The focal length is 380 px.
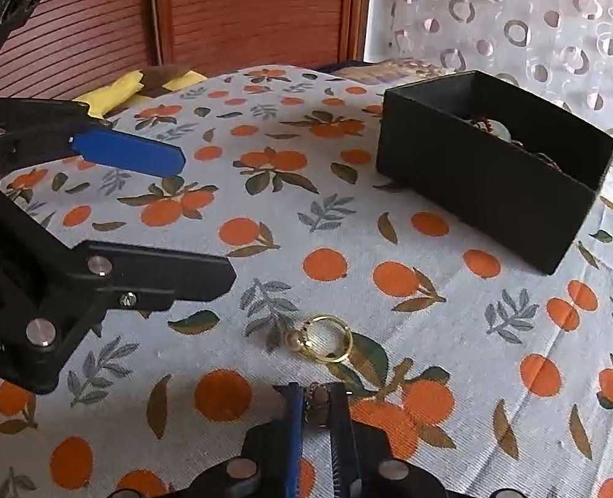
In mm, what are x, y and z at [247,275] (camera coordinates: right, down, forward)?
(-27, 12, 170)

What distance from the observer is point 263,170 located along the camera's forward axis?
23.7 centimetres

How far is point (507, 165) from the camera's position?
162mm

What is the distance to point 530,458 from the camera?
0.341 ft

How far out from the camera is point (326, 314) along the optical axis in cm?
15.4

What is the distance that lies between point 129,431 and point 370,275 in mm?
122

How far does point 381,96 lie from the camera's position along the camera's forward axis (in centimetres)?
34.5

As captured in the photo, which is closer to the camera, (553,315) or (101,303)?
(101,303)

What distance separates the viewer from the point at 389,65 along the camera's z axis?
1226 mm

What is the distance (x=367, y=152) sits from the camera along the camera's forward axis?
0.256 m

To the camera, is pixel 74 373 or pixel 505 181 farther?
pixel 505 181

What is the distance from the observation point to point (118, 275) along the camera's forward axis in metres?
0.095

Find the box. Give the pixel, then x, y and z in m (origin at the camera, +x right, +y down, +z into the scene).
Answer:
(490, 178), at (0.092, -0.039, 0.174)

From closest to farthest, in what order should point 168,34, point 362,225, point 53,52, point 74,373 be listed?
point 74,373, point 362,225, point 53,52, point 168,34

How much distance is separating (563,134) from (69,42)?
0.873 meters

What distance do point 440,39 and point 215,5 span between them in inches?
59.82

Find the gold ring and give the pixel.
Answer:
(328,347)

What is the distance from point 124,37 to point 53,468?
897mm

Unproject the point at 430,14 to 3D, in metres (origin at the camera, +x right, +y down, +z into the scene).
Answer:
(0.679, -1.366, 1.754)
